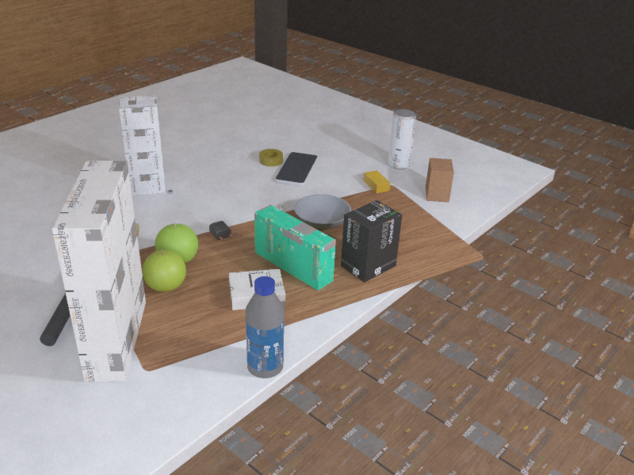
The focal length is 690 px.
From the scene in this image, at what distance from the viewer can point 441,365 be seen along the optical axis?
2.299 meters

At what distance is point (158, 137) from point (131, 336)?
50.7cm

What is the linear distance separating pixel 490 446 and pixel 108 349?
1380mm

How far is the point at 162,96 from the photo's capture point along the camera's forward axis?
6.398 feet

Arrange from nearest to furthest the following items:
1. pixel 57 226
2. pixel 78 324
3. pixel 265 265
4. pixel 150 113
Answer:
pixel 57 226 → pixel 78 324 → pixel 265 265 → pixel 150 113

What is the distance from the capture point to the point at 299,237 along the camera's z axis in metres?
1.219

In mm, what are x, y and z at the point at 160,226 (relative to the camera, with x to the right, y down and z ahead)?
(-316, -22, 1399)

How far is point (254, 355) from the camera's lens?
1.037 metres

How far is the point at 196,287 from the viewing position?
123.8 centimetres

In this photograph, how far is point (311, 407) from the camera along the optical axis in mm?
2127

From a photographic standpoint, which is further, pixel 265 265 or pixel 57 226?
pixel 265 265

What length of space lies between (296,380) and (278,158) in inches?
34.52

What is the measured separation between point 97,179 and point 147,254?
342 mm

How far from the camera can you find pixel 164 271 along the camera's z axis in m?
1.183

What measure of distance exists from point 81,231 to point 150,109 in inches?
22.34

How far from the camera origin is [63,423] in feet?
3.196

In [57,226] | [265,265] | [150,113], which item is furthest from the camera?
[150,113]

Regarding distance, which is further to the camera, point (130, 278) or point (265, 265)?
point (265, 265)

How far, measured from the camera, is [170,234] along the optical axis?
1252 millimetres

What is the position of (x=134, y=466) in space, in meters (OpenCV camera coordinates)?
(-0.242, 0.304, 0.918)

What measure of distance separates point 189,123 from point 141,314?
0.777m

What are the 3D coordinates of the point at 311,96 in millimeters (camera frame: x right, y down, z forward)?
(-17, -404, 1988)

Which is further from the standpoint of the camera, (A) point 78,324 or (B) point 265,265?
(B) point 265,265
